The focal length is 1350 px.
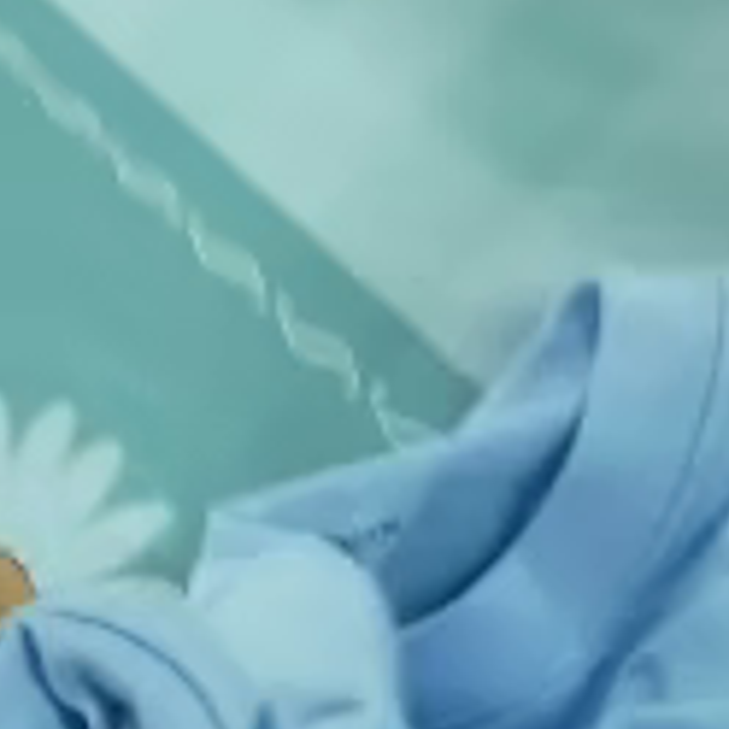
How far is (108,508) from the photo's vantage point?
40.1 centimetres

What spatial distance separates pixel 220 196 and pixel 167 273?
2.8 centimetres

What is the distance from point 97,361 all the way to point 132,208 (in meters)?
0.049

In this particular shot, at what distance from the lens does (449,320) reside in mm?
404

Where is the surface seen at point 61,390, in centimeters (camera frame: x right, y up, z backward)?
(-9.3, -0.7, -41.2)

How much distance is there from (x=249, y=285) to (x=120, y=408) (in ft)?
0.177

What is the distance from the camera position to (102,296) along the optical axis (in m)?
0.417

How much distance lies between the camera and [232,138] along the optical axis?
1.366 feet

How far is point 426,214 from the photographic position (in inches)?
15.99

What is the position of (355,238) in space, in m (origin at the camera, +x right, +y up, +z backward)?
(-0.003, 0.037, -0.408)

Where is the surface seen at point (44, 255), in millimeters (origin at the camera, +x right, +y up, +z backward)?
(-101, 35, -424)

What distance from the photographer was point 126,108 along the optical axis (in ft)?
1.398

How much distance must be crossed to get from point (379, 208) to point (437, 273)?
1.01 inches

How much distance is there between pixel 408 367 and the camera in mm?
404

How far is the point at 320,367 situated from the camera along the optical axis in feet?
1.327

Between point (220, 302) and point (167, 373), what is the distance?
0.027m

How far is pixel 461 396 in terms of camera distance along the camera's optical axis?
40.1 centimetres

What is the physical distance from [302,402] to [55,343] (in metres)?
0.081
